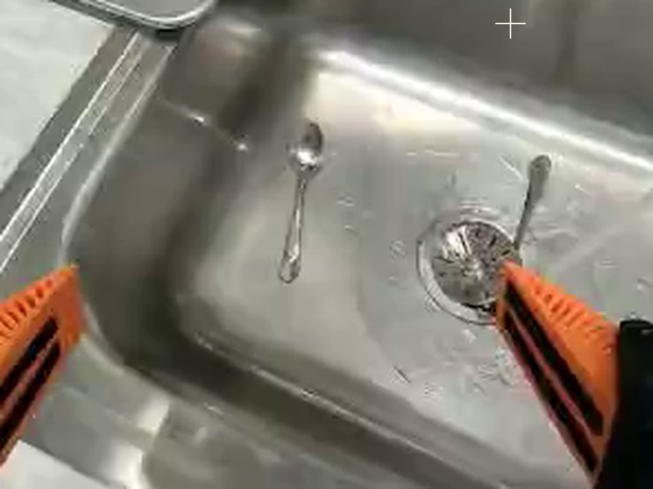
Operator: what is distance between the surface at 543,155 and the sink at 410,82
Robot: Around 152 mm.
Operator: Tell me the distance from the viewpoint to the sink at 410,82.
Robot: Around 541 mm.
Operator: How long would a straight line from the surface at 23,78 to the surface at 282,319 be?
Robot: Around 296 mm.
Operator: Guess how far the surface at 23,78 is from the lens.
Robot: Around 314 mm.
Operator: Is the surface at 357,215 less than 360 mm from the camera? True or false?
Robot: False.
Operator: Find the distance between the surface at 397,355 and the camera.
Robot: Around 500 mm.
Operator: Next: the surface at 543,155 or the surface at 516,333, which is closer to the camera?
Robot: The surface at 516,333.
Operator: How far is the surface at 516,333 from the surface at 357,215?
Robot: Around 354 mm.
